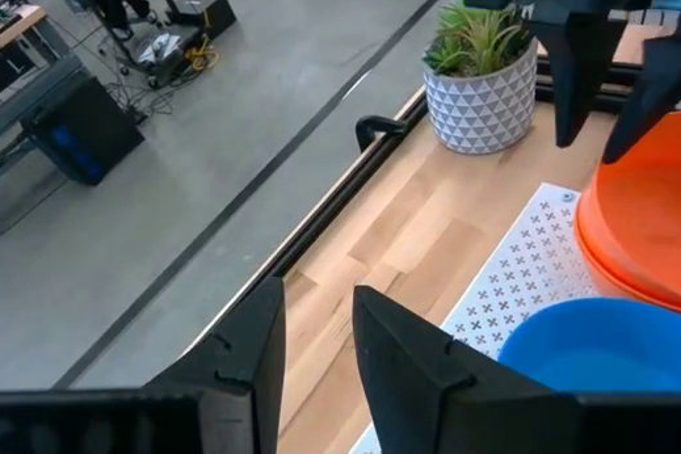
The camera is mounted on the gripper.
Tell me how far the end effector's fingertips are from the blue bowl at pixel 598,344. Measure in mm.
232 mm.
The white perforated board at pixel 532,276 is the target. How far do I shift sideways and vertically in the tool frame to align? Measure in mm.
Shift 176 mm to the right and 85 mm down.
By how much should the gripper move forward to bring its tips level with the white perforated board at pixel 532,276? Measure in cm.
The white perforated board at pixel 532,276: 18.7 cm.
